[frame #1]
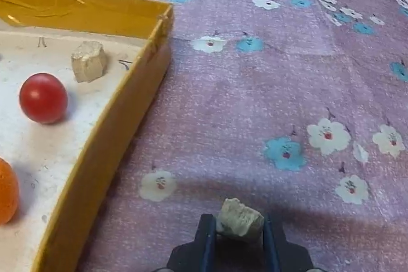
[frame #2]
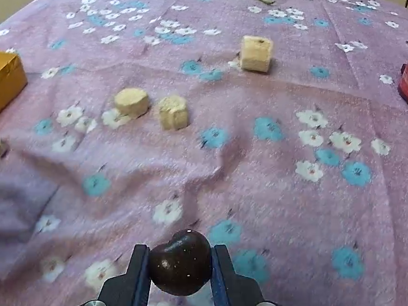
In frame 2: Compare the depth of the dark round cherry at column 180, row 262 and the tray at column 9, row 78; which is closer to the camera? the dark round cherry
